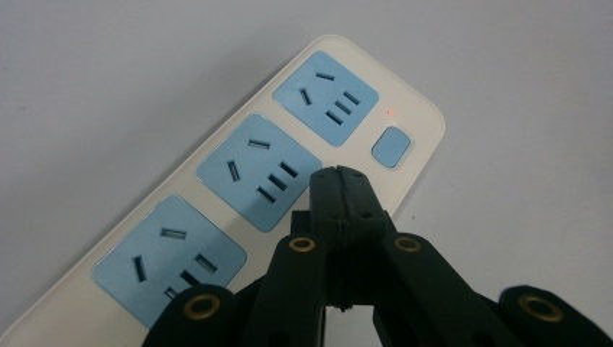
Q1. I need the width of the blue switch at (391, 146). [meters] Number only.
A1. 0.012

